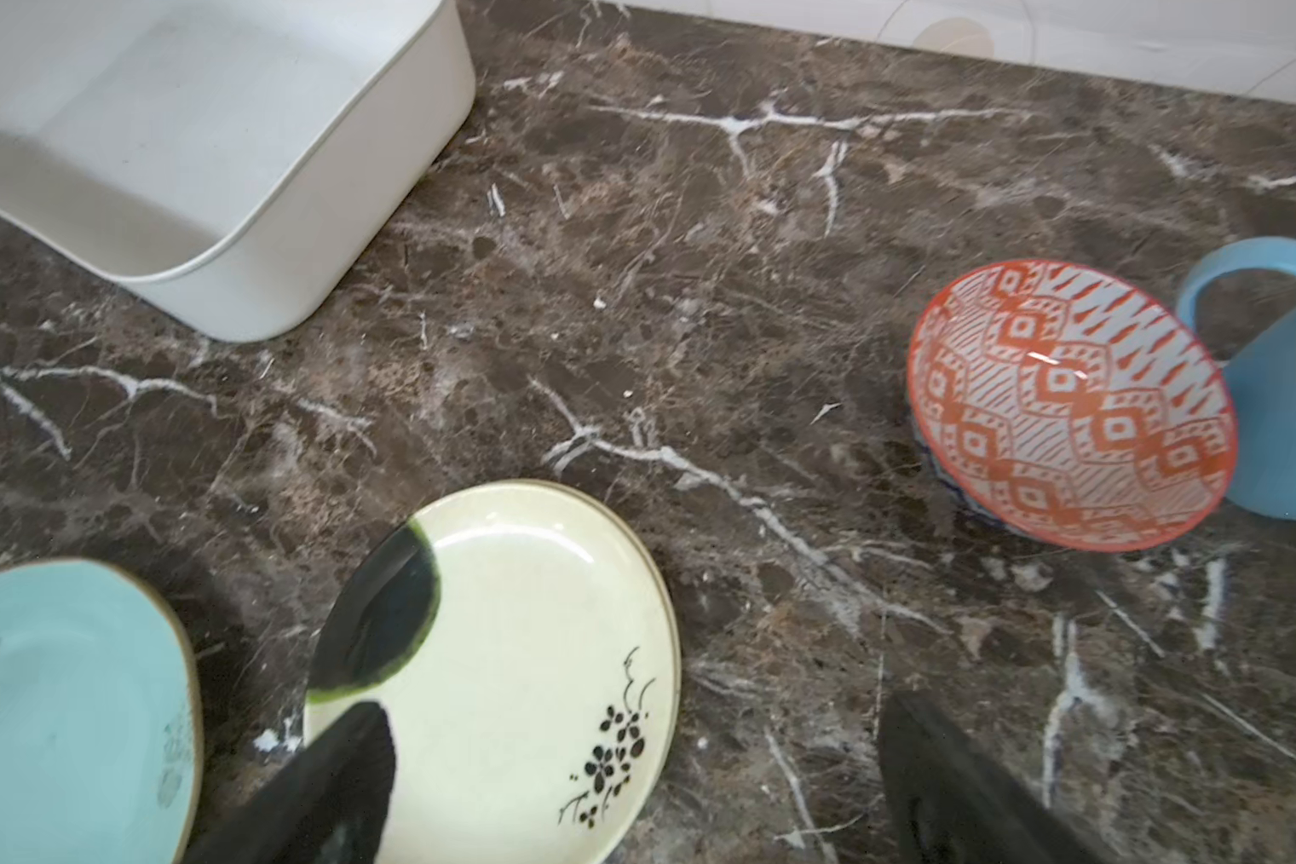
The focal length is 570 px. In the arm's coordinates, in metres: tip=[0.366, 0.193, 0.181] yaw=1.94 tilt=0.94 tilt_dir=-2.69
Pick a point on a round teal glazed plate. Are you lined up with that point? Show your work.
Round teal glazed plate: pixel (12, 740)
Going straight down, the gripper lands at: (674, 714)
Error right in the picture ≈ -0.300 m
Error up in the picture ≈ -0.008 m
Picture right, in the arm's axes = (cos(yaw), sin(yaw)) = (cos(1.94), sin(1.94)) = (-0.361, 0.933)
Picture up, in the arm's axes = (-sin(yaw), cos(yaw)) = (-0.933, -0.361)
Move = error right · picture right + error up · picture up = -0.300 · (-0.361, 0.933) + (-0.008) · (-0.933, -0.361) = (0.116, -0.277) m
Goal = tip + move = (0.366, 0.193) + (0.116, -0.277) = (0.482, -0.084) m
Length of the move = √(0.116² + (-0.277)²) = 0.300 m
Lined up (within 0.02 m)? 0.300 ≥ 0.02, so no
